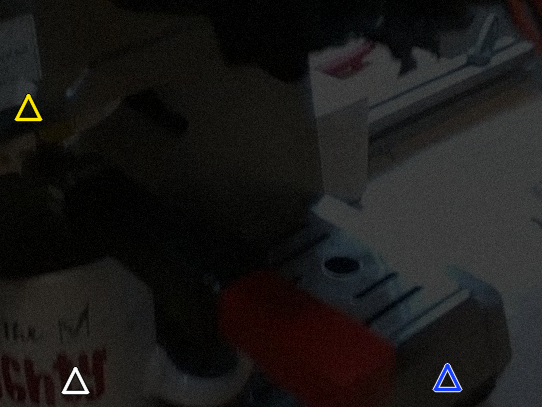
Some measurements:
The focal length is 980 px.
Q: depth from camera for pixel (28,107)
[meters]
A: 0.274 meters.
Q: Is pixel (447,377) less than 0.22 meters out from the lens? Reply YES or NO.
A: NO.
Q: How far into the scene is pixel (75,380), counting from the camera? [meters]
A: 0.373 meters.
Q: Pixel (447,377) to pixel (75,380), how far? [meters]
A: 0.186 meters.
